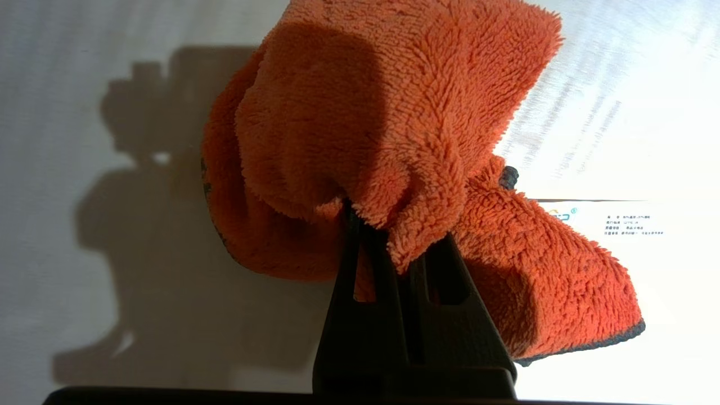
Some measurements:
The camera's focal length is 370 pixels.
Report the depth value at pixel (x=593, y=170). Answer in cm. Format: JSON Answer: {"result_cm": 16.6}
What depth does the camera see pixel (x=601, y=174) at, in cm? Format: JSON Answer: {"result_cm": 16.6}
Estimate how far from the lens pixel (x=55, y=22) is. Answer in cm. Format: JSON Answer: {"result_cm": 14.7}
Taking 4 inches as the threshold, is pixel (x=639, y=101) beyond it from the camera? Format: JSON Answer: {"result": true}
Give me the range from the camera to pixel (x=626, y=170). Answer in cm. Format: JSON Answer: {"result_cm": 16.7}
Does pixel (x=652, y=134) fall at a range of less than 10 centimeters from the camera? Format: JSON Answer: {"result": false}
